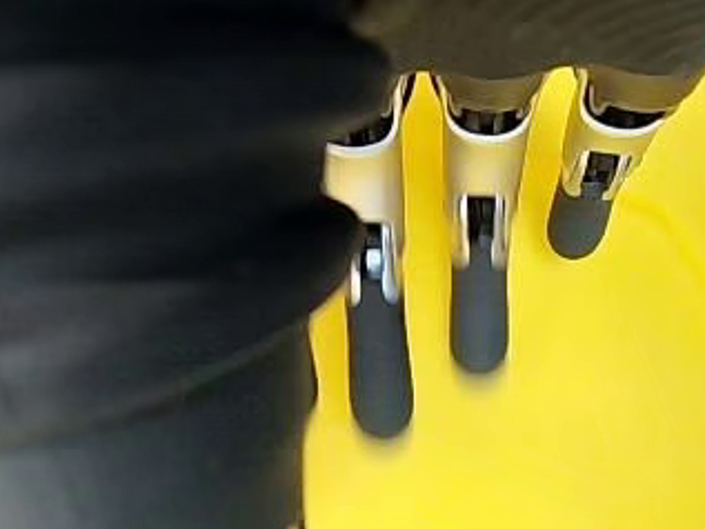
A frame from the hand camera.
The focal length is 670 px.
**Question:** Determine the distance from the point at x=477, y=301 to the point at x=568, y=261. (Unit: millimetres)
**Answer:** Somewhere around 34 millimetres.

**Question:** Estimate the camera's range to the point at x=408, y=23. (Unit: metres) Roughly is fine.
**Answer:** The point at x=408, y=23 sits about 0.08 metres away.

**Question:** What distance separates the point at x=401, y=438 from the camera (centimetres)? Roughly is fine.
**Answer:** The camera is 17 centimetres from the point at x=401, y=438.

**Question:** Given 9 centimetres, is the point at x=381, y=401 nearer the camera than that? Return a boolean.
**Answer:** false

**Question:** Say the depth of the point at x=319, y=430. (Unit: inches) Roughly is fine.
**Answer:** Estimated at 6 inches.

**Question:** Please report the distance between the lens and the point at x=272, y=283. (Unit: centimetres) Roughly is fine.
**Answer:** Roughly 6 centimetres from the viewpoint.

